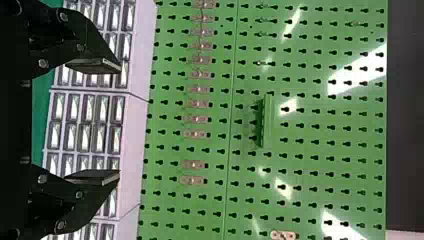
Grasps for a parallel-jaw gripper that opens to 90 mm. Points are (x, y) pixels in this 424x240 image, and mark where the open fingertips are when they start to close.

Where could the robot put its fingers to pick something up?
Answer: [[258, 123], [274, 124]]

